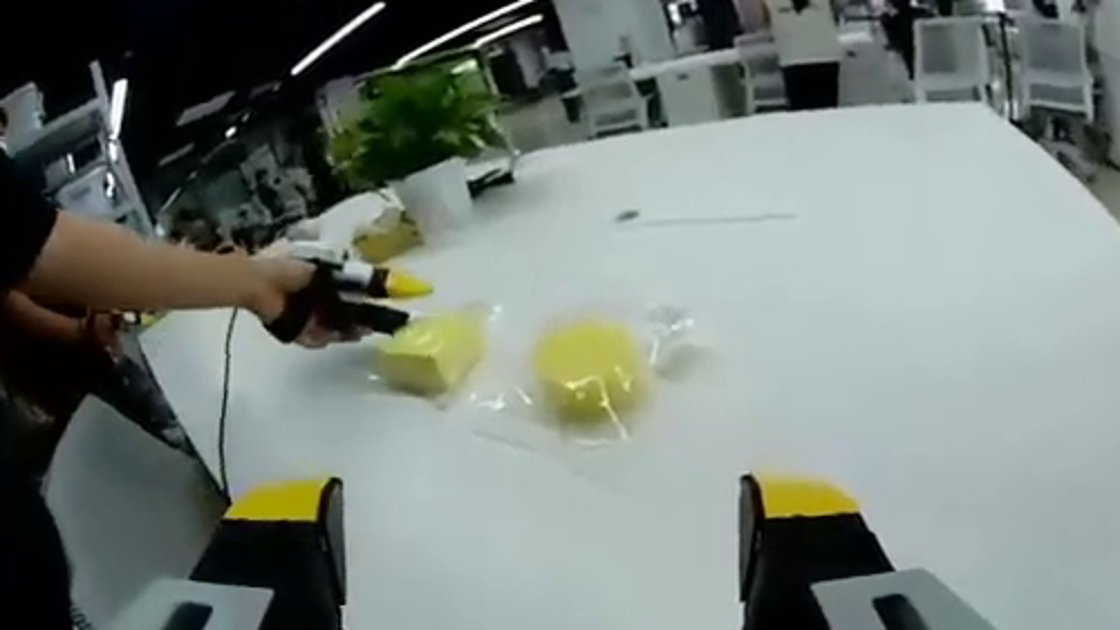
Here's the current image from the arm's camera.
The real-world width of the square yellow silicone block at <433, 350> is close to 10.4 cm.
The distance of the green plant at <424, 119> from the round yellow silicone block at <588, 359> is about 67.4 cm.
